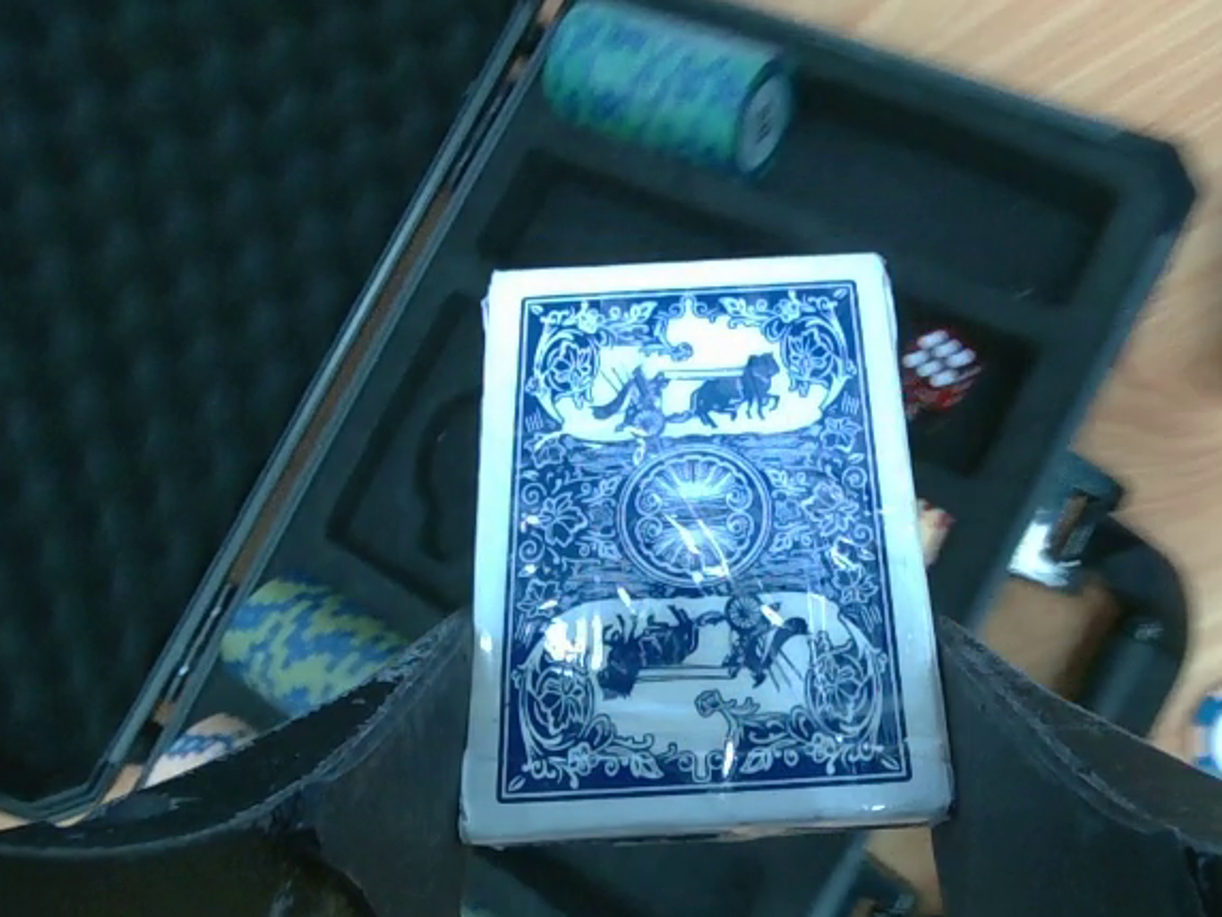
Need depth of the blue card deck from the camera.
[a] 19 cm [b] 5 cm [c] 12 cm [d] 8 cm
c
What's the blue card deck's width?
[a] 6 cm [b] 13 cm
a
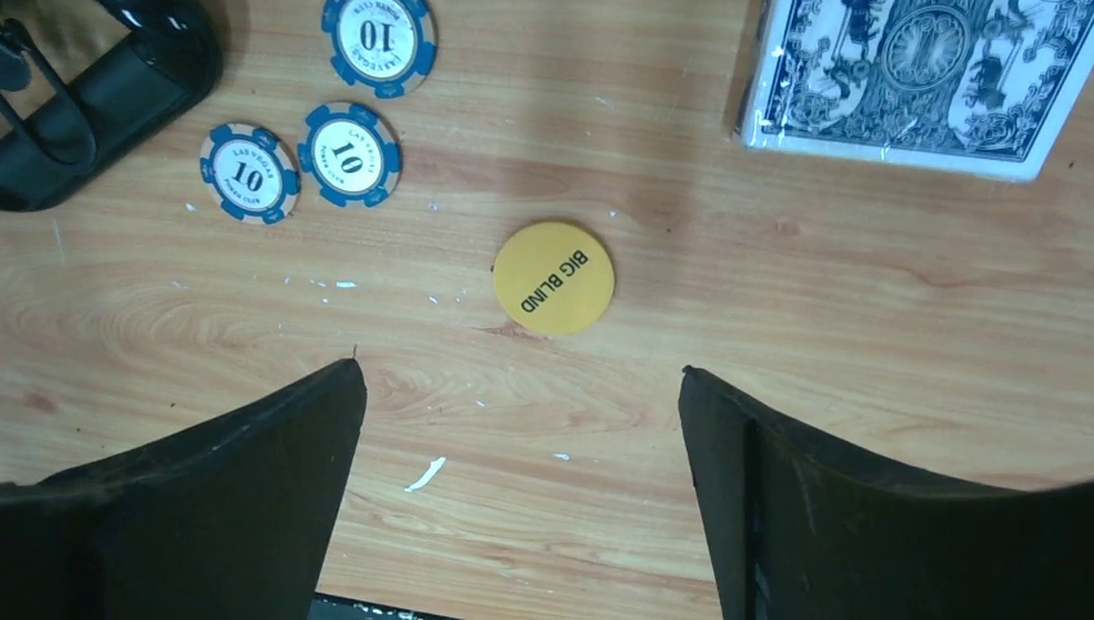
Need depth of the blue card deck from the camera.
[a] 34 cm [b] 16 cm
b
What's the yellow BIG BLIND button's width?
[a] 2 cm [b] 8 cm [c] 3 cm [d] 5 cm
d
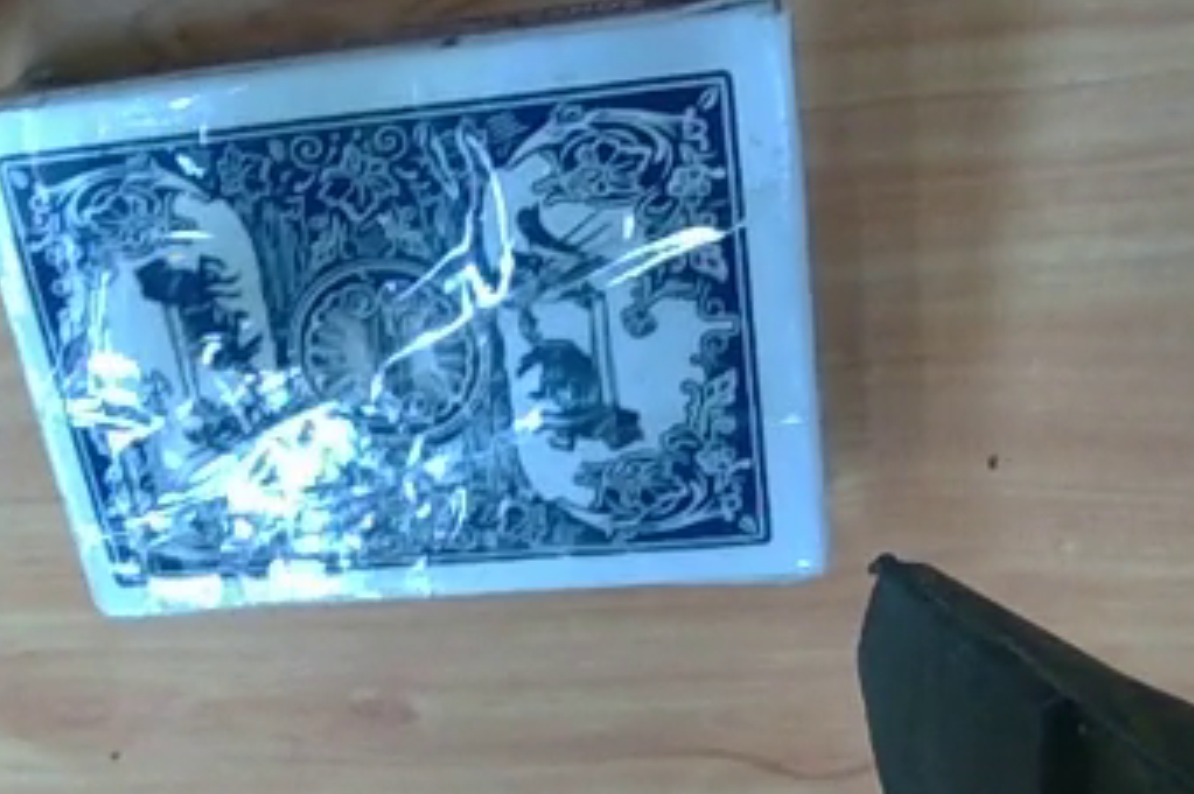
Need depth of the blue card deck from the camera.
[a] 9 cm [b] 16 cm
b
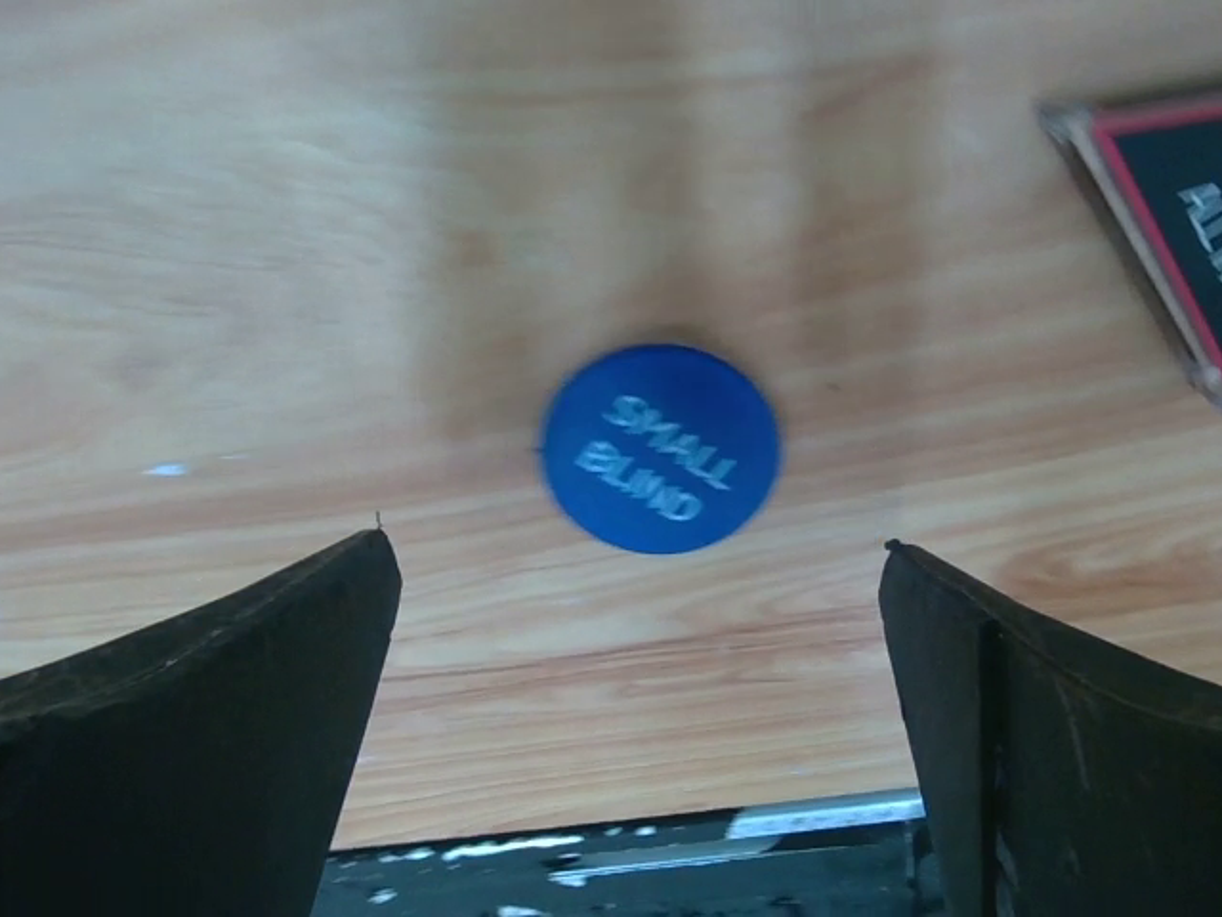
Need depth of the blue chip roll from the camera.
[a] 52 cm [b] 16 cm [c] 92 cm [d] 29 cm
b
